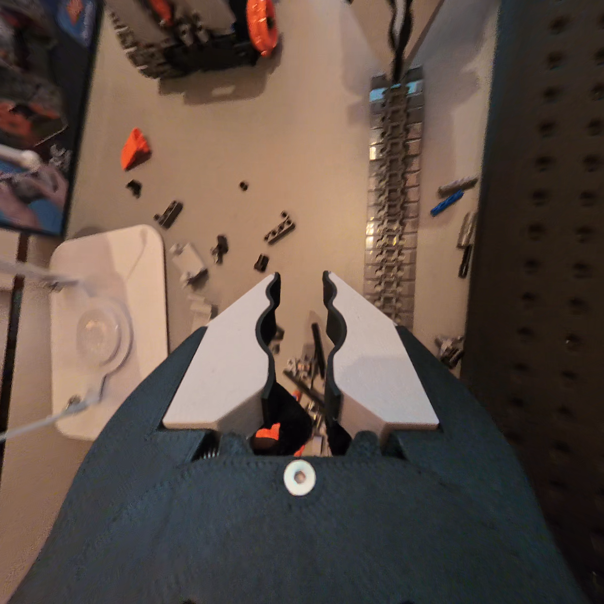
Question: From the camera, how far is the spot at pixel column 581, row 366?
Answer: 0.149 m.

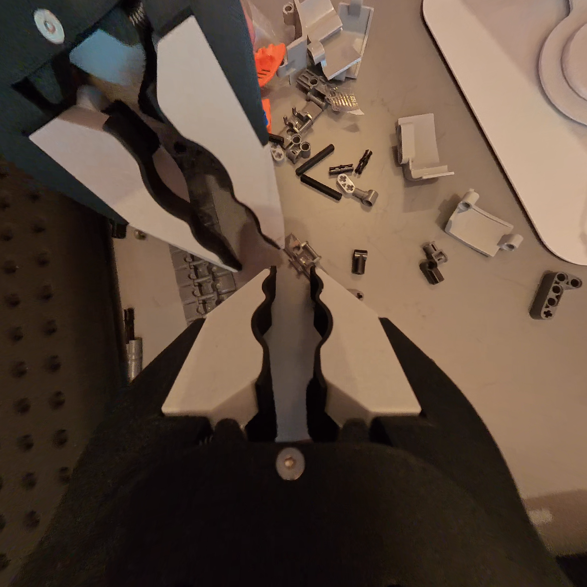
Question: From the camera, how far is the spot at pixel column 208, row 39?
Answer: 0.075 m.

